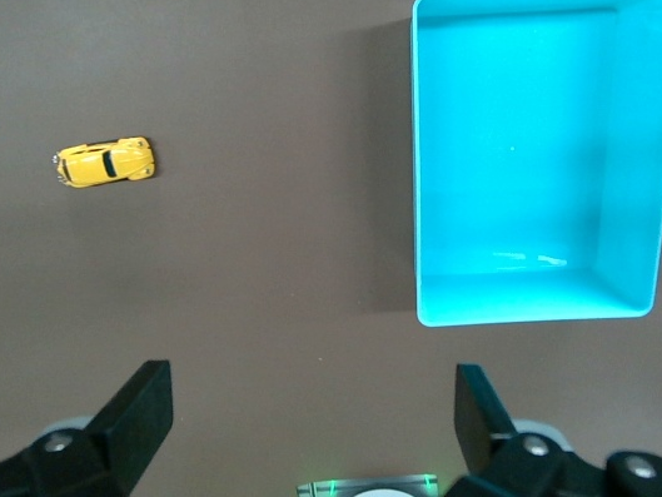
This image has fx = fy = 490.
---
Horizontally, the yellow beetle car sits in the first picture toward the left.
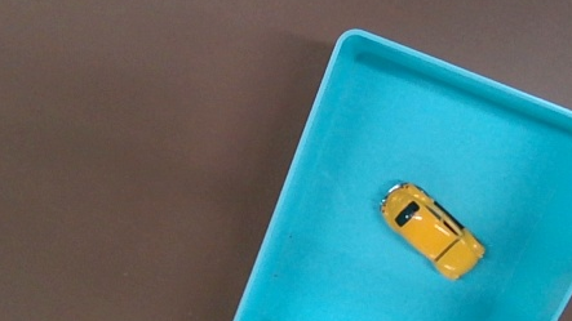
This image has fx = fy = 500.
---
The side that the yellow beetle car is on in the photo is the right.
